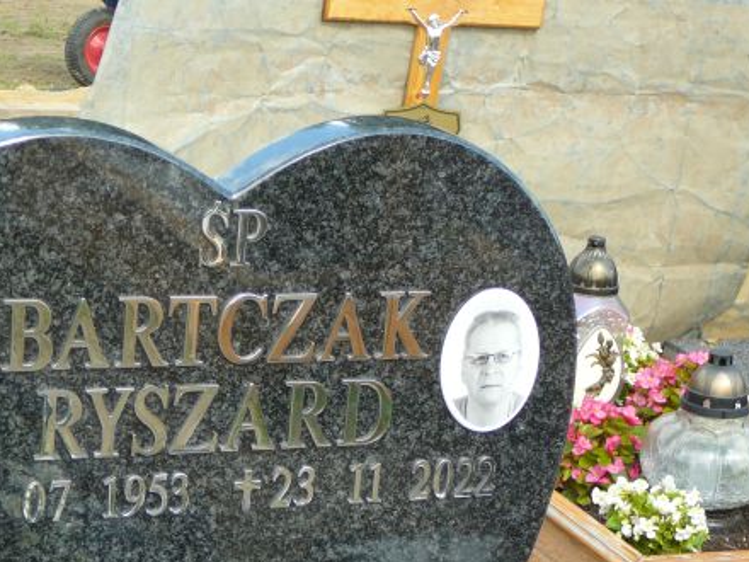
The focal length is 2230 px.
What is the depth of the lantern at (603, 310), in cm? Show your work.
Opposite edges: (598, 234), (603, 400)
True size ≈ 29.4 cm
Size in the image = sqrt((603 - 598)^2 + (400 - 234)^2) = 166 px
Distance from the camera = focal length * true size / size in the image = 2230 * 29.4 / 166 = 395.0 cm
